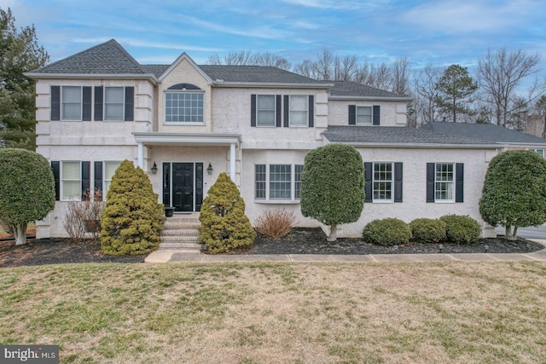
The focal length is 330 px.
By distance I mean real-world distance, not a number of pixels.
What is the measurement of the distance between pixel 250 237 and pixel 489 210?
8.54m

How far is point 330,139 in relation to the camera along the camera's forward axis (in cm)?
1258

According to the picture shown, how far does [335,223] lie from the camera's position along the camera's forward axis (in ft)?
35.7

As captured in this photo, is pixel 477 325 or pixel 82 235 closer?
pixel 477 325

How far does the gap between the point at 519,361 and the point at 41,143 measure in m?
14.9

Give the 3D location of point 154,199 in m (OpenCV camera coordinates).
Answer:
(-3.94, 0.57, 10.97)

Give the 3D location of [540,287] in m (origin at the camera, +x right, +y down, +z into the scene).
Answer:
(5.63, 2.23, 6.92)

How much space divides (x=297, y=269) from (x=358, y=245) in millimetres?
3756

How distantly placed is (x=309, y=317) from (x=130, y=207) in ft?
23.3

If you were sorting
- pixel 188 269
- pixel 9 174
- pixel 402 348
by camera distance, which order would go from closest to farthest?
pixel 402 348 < pixel 188 269 < pixel 9 174

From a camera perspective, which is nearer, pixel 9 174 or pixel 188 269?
pixel 188 269

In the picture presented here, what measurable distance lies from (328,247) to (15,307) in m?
8.02

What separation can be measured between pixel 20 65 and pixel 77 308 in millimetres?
21117

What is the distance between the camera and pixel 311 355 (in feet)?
14.0

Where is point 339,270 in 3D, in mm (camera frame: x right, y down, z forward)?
(1644, 2178, 8070)

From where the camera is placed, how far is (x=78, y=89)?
12.5 m

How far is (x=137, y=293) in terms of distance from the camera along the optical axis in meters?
6.41

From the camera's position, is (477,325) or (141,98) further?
(141,98)

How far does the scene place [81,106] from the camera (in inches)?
494

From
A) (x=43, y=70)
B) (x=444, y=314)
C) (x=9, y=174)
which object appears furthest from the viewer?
(x=43, y=70)

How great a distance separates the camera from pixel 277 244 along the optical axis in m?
11.0

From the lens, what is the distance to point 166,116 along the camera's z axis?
1328 cm

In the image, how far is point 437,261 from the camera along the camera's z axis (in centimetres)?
906
